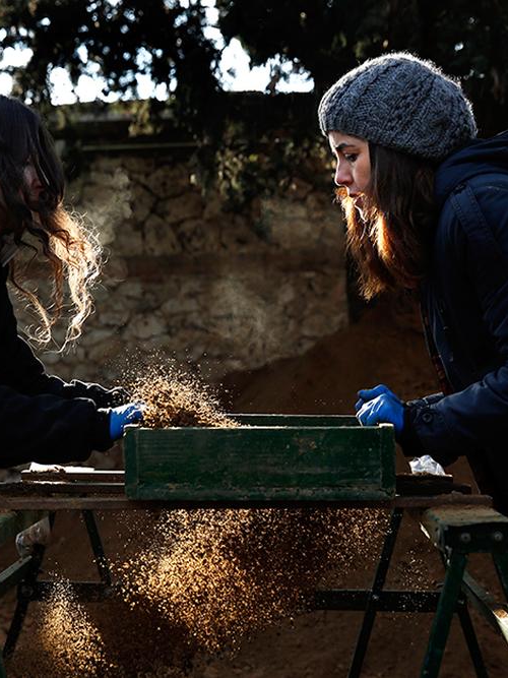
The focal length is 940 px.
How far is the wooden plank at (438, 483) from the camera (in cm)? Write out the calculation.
Edge pixels: (396, 487), (471, 488)
True span: about 20.5 cm
Span in pixels = sqrt((471 - 396)^2 + (488 - 487)^2) = 75 px
Depth = focal length * true span / span in pixels = 940 * 20.5 / 75 = 256.9 cm
